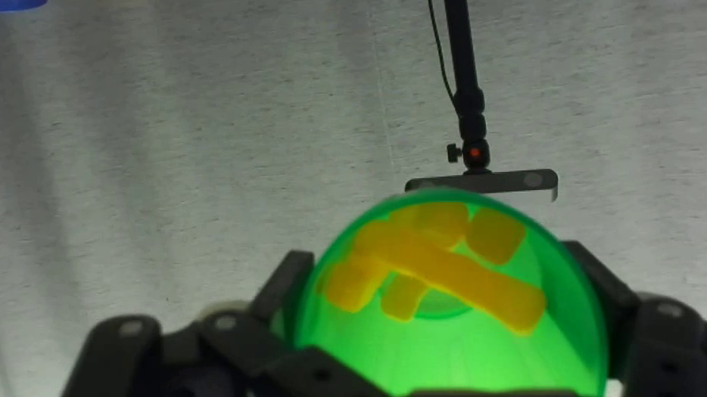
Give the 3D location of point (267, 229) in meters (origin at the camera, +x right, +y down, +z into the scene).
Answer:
(-0.204, 0.073, 1.300)

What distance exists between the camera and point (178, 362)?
0.11 meters

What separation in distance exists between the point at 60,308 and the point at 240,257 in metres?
0.55

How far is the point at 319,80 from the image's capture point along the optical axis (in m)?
1.18

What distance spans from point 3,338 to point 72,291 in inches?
10.99

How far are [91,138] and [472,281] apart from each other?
1.35 metres

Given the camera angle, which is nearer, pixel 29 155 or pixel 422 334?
pixel 422 334

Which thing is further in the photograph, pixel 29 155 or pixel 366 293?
pixel 29 155

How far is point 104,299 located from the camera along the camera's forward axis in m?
1.42

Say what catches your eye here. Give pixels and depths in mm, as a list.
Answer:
- green cup (437, 360): 182 mm

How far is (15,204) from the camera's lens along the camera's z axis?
139.9cm

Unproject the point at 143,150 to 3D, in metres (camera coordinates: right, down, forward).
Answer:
(-0.505, -0.117, 1.305)

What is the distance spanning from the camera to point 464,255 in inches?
6.63

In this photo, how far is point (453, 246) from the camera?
16.9cm

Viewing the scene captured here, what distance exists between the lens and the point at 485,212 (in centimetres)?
16.6

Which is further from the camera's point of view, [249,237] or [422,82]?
[249,237]

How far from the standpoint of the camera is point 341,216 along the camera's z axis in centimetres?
126.0

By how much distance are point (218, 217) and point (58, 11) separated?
1.965ft
